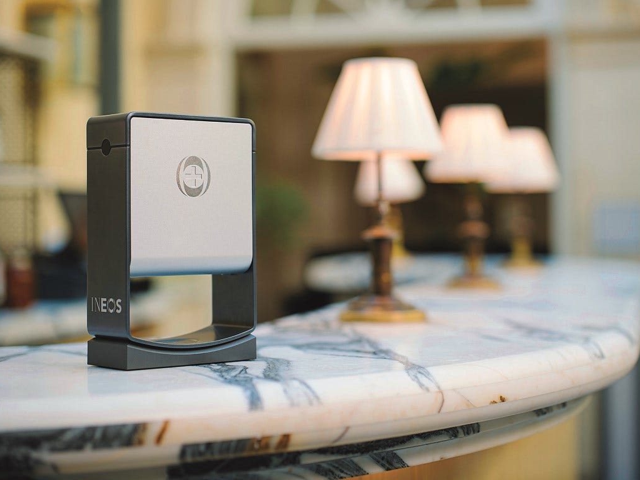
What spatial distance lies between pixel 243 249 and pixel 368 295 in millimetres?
604

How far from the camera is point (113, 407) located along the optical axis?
0.76 meters

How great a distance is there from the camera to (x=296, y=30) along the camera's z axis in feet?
17.1

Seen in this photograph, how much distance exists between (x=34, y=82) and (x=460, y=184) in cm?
465

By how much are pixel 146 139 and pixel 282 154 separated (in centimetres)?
857

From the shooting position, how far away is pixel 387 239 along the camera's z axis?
161 centimetres

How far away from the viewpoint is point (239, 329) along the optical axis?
3.46 ft

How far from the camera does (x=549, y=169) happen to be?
3353 mm

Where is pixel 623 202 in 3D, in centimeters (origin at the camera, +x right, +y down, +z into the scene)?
(166, -20, 458)

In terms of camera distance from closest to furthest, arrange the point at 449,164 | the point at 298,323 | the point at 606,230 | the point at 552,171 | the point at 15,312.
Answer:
the point at 298,323 < the point at 449,164 < the point at 15,312 < the point at 552,171 < the point at 606,230

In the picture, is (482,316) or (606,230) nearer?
(482,316)

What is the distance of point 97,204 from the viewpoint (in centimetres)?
97

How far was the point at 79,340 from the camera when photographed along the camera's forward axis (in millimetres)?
2912

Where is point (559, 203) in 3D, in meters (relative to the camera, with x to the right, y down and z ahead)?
(1.33, -0.20, 4.65)

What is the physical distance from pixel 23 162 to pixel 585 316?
2.60m

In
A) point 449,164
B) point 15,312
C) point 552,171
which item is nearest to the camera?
point 449,164

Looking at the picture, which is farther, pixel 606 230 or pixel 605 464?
pixel 606 230

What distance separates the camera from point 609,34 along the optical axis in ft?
15.1

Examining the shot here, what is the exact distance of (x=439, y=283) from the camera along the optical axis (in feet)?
8.27

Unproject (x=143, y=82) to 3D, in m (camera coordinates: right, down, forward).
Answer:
(-1.12, -1.00, 5.39)

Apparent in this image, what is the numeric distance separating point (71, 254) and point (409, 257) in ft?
6.17

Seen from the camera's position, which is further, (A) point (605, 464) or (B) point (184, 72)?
(B) point (184, 72)

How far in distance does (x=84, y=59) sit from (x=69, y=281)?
1.70 m
